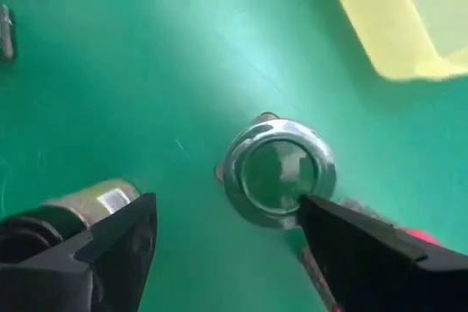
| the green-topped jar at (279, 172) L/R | Right. |
